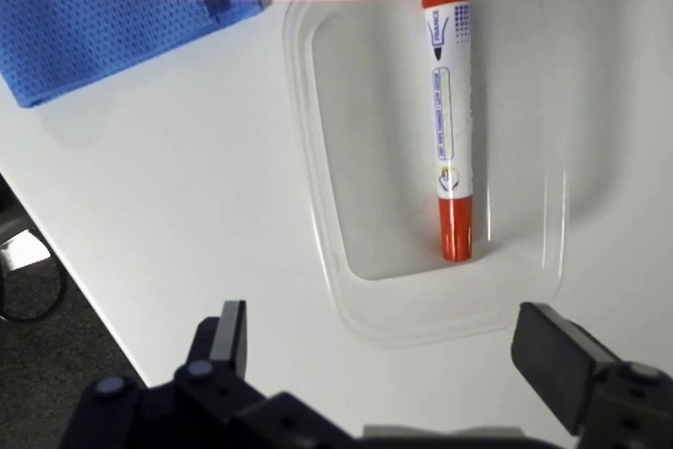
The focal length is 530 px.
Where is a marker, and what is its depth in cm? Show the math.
Location: (443, 34)
Edges: (433, 131), (472, 128)
Size in the image = √((472 − 433)² + (131 − 128)²) = 39 px
True size ≈ 1.9 cm
Distance = focal length × true size / size in the image = 530 × 1.9 / 39 = 25.8 cm
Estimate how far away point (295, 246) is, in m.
0.300
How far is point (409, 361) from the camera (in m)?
0.329
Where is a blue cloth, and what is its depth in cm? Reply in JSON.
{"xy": [62, 42], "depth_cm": 25.0}
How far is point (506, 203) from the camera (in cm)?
29.5
